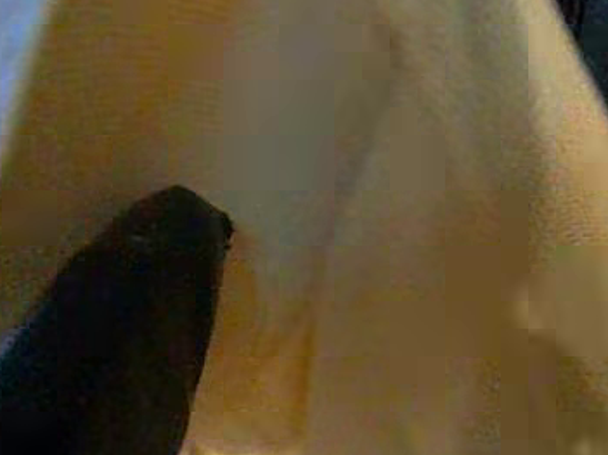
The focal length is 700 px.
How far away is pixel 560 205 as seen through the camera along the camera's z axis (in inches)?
3.14

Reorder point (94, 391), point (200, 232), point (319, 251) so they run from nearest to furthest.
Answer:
point (94, 391)
point (200, 232)
point (319, 251)

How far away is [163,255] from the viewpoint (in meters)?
0.081

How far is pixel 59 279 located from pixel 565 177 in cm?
5.7

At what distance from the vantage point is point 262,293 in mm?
119

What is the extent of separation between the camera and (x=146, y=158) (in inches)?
3.93

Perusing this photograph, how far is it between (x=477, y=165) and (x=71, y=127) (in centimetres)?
5.3

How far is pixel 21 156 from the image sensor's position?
0.300 ft

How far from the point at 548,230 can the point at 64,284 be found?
2.15 inches

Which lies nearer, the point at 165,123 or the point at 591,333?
the point at 591,333

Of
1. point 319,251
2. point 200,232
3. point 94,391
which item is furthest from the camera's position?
point 319,251

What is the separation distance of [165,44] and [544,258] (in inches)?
2.27

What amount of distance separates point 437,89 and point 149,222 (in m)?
0.041

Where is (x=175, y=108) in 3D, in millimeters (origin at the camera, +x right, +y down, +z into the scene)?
(-18, -17, 101)

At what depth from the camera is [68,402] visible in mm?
66

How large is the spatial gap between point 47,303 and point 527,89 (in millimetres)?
57

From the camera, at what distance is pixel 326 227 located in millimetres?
114

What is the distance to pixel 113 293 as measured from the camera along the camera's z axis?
7.4cm

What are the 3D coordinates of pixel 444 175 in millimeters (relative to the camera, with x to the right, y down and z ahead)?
(19, -7, 96)

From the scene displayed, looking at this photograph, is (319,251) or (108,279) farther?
(319,251)

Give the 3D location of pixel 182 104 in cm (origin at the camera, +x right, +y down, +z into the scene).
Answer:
(-1.7, -1.7, 10.1)

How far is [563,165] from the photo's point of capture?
78 millimetres

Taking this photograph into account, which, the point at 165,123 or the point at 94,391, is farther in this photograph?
the point at 165,123
